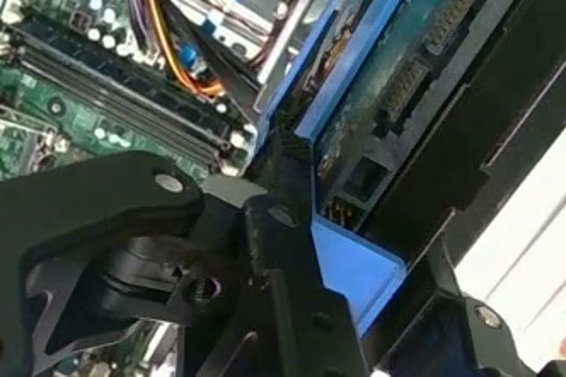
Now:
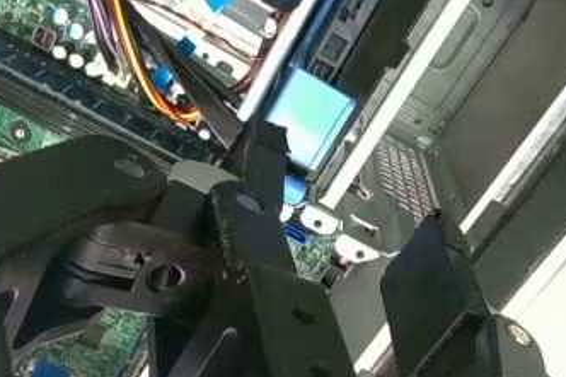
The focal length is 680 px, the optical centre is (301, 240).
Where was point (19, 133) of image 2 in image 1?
[55, 108]
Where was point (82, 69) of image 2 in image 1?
[114, 49]
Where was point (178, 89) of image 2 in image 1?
[200, 66]
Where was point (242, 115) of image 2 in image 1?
[257, 84]
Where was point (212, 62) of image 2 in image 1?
[227, 43]
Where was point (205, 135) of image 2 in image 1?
[222, 109]
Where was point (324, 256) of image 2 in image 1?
hidden
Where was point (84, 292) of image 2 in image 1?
on the gripper
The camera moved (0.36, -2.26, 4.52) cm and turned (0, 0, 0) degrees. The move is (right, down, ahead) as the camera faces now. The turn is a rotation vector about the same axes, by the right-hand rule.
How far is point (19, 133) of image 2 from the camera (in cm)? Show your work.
Same point in image 1: (55, 108)
Lens distortion: small
With the camera's turn undone = (55, 108) rotated by (0, 0, 0) degrees = (55, 108)
Shift in x = 55 - 19 = 36 px
Pixels from centre = 55 - 301 = -246 px
Depth = (focal length · move right - pixels from centre · move ahead) / shift = (680 · 0.36 - (-246) · 4.52) / 36 = (244.8 - (-1111.92)) / 36 = 1356.72 / 36 = 37.7 cm
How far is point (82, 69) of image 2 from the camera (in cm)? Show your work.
Same point in image 1: (114, 49)
Lens distortion: small
With the camera's turn undone = (114, 49) rotated by (0, 0, 0) degrees = (114, 49)
Shift in x = 114 - 82 = 32 px
Pixels from centre = 114 - 301 = -187 px
Depth = (focal length · move right - pixels from centre · move ahead) / shift = (680 · 0.36 - (-187) · 4.52) / 32 = (244.8 - (-845.24)) / 32 = 1090.04 / 32 = 34.1 cm
